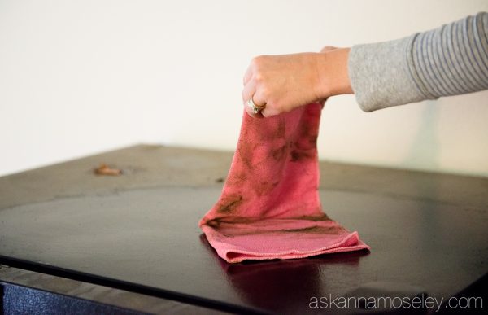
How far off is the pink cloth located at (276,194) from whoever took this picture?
It's about 1.642 m away.

